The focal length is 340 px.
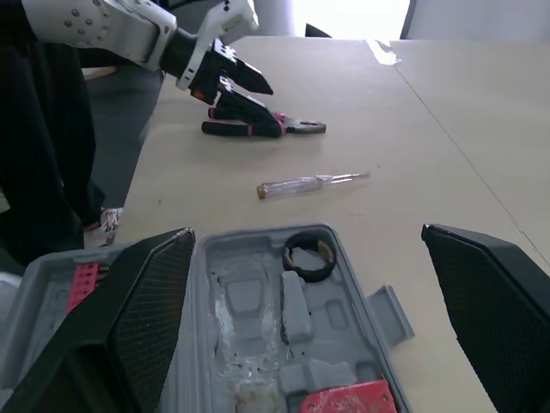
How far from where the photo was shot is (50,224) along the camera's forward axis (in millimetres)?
825

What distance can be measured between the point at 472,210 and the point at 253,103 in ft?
0.88

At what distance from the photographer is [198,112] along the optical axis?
0.46 metres

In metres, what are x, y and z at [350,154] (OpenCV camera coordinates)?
(0.087, -0.063, 0.406)

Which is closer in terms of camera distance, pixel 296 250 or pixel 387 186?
pixel 296 250

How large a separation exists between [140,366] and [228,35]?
363 millimetres

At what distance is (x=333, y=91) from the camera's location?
0.52 metres

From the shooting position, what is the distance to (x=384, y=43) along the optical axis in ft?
2.23

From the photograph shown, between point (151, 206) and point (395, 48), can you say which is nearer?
point (151, 206)

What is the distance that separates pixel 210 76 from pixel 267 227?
0.19m

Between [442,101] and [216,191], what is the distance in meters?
0.39

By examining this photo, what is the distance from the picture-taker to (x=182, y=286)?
3.64 inches

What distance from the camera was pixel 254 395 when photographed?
0.21m

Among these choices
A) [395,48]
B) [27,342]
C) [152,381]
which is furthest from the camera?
[395,48]

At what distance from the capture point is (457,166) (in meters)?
0.40

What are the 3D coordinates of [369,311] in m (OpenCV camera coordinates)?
(0.066, 0.076, 0.245)

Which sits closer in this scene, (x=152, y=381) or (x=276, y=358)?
(x=152, y=381)

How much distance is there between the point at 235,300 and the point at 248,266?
3.2 cm

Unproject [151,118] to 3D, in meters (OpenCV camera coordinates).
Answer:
(-0.166, -0.116, 0.443)

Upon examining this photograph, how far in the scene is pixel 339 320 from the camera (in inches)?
9.78

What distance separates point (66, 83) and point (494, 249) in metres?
0.96

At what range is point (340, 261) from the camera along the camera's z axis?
0.919ft

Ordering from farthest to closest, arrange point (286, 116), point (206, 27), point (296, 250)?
1. point (286, 116)
2. point (206, 27)
3. point (296, 250)
